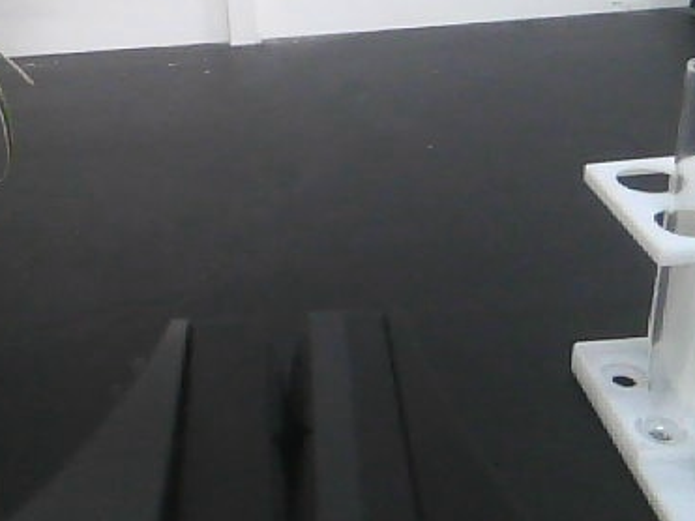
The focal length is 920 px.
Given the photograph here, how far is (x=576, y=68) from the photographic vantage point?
2.469 feet

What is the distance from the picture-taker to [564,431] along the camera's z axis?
373 millimetres

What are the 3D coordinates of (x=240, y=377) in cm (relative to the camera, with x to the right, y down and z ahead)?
(-1.2, 1.3, 10.4)

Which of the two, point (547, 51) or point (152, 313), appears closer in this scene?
point (152, 313)

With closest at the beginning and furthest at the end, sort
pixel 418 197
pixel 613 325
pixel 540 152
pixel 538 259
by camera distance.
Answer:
pixel 613 325 → pixel 538 259 → pixel 418 197 → pixel 540 152

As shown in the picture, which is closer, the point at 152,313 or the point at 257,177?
the point at 152,313

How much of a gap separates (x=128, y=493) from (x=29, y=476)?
0.958 feet

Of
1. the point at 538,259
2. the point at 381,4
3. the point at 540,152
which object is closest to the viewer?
the point at 538,259

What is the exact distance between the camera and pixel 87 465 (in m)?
0.09

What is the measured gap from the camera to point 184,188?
56.4 cm

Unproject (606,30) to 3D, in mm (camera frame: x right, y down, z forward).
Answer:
(234, -208, 840)

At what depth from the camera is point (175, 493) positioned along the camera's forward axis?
0.09 m

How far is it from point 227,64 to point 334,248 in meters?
0.33

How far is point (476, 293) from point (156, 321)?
0.507 ft

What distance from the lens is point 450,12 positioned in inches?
34.22

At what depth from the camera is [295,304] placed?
0.45 m

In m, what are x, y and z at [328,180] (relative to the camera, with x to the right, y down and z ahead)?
(-0.011, -0.049, 0.571)

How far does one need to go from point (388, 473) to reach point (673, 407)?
1.033ft

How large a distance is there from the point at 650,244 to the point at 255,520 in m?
0.26

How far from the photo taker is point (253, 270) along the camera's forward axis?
0.48m

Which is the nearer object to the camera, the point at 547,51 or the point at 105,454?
the point at 105,454

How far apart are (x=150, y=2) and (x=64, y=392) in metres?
0.51

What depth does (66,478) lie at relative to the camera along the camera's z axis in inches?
3.30
